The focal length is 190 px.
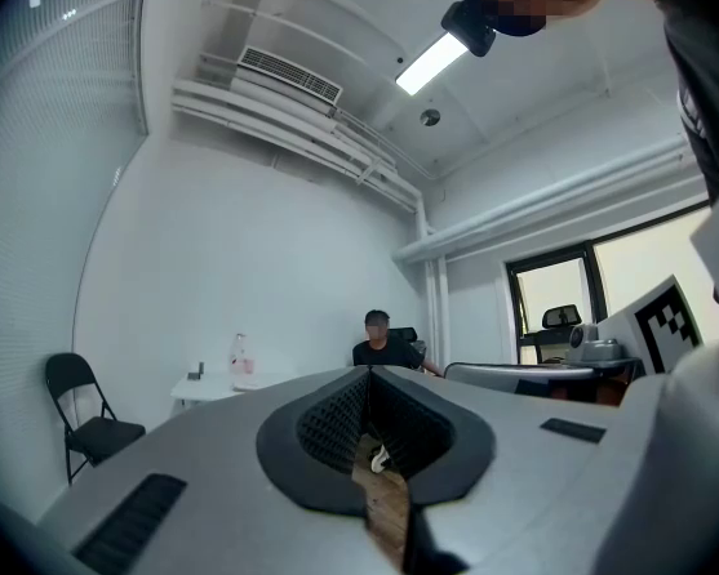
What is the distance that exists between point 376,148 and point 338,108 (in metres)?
0.61

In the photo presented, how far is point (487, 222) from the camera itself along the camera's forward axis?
1.64 m

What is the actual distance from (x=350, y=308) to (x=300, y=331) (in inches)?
23.04

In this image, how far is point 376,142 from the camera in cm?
196.4

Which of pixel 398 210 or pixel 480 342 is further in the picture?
pixel 398 210

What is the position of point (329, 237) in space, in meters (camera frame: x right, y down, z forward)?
(-0.325, -0.538, 2.061)

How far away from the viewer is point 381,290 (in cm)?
236.2

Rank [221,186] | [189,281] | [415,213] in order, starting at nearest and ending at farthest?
[189,281]
[221,186]
[415,213]

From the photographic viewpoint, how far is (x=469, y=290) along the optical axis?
83.47 inches

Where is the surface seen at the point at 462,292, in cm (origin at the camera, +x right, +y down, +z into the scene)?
(124.0, 6.9, 217.7)

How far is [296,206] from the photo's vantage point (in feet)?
6.17

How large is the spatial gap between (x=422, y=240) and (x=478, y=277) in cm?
79.8

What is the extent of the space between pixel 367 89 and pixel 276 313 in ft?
8.28

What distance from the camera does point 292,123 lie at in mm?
1373

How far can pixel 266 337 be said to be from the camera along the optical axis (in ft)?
5.03

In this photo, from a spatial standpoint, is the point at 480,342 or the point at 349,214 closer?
the point at 480,342

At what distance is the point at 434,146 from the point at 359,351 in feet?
8.97

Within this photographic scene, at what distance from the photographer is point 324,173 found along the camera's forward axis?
7.075 ft

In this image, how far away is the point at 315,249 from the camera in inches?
76.20

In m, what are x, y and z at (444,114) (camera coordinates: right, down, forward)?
(1.008, -2.065, 1.689)

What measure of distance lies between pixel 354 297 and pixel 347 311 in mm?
177

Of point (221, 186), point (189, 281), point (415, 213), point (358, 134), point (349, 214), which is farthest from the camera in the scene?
point (415, 213)
